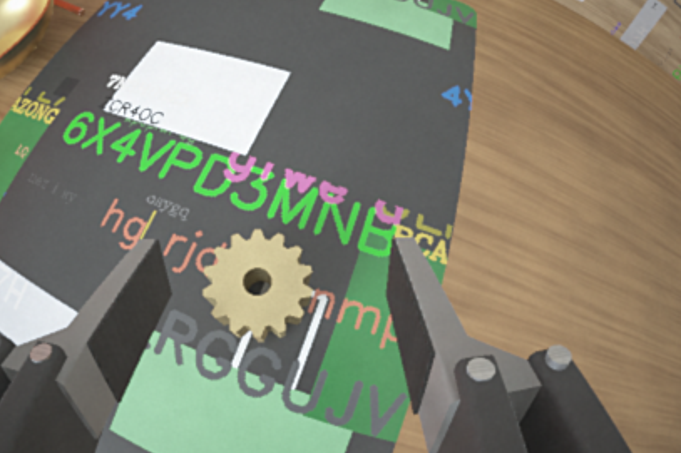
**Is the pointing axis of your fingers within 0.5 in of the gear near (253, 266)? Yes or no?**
No

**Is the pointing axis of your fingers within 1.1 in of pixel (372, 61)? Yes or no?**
No

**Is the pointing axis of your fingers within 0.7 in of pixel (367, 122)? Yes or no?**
No

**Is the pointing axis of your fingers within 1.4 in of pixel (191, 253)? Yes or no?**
No

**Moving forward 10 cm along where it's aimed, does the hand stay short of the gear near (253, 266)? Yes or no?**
No

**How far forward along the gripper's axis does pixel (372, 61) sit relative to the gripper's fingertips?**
About 6.5 in along the axis.

